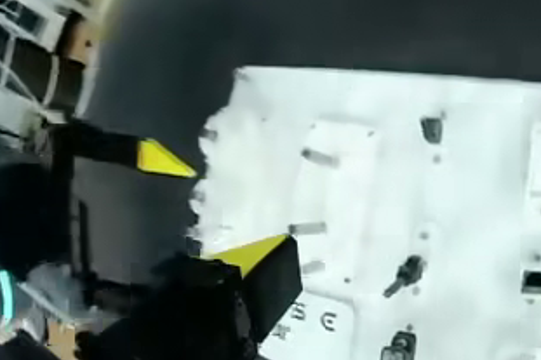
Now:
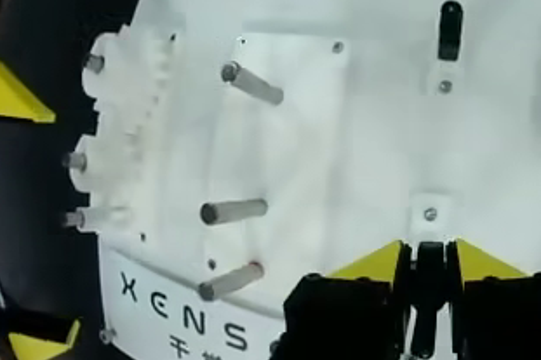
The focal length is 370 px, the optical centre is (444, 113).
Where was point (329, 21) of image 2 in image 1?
[366, 115]
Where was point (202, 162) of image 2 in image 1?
[287, 201]
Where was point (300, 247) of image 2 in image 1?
[347, 254]
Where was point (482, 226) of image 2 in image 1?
[457, 246]
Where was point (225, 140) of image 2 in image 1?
[302, 187]
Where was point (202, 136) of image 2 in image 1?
[287, 185]
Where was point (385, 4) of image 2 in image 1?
[402, 103]
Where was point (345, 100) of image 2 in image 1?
[377, 166]
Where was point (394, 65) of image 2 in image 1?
[406, 144]
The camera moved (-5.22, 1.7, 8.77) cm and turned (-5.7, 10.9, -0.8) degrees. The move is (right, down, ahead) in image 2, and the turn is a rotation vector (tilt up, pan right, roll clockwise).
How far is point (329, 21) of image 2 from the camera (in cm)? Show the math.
In image 1: (366, 115)
Lens distortion: too large to triangulate
Estimated depth ~ 16.2 cm
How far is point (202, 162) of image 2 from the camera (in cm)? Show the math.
In image 1: (287, 201)
Lens distortion: too large to triangulate
Estimated depth ~ 14.8 cm
